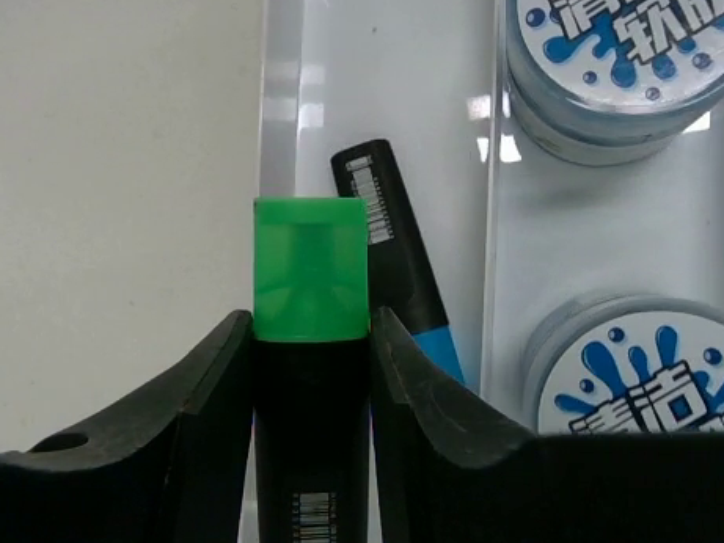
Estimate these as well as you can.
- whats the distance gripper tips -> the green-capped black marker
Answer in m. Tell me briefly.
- 0.025 m.
